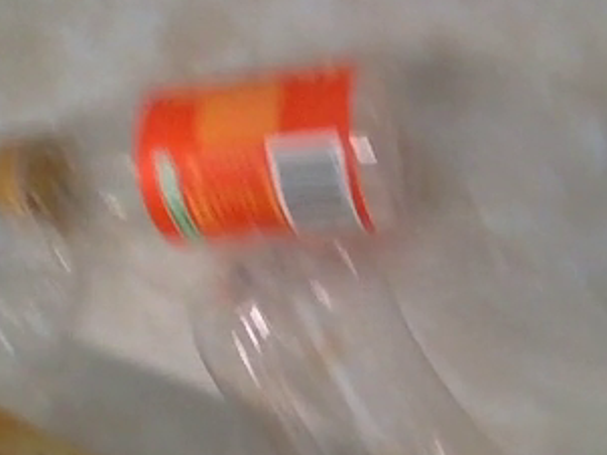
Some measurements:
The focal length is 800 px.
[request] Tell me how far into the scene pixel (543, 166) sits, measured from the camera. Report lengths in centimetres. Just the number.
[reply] 28.9
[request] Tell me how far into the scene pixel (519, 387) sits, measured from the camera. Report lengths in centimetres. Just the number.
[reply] 25.7
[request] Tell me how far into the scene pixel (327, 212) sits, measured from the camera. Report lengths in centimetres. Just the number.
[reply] 25.6
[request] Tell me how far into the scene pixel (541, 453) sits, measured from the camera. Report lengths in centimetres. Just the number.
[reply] 24.6
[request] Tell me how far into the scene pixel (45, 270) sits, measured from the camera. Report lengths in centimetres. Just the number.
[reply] 32.4
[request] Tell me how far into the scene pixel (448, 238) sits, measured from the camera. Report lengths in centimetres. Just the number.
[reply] 28.6
